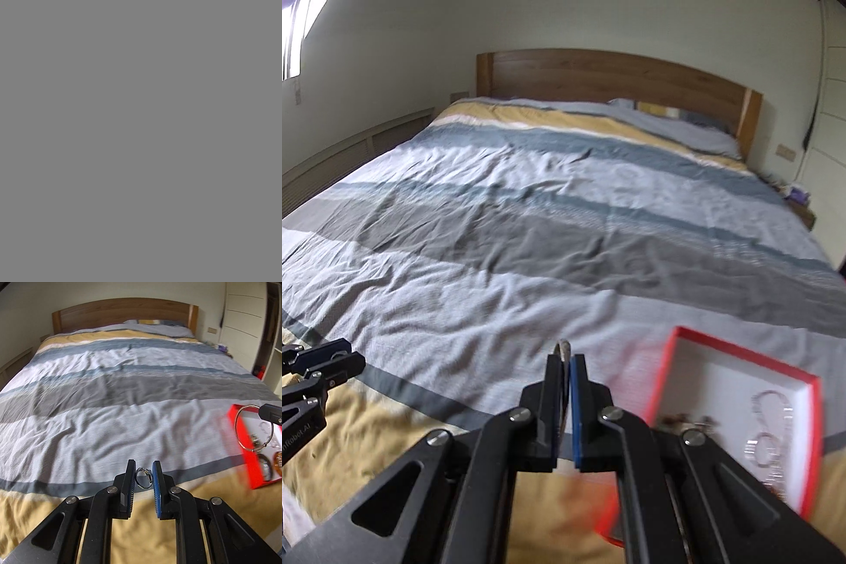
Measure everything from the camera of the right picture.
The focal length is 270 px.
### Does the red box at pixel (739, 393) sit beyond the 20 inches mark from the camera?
Nope

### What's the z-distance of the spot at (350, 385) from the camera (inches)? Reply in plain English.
Somewhere near 7.8 inches.

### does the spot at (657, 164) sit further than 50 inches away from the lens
Nope

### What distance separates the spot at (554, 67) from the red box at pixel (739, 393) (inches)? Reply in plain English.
Just about 71.6 inches.

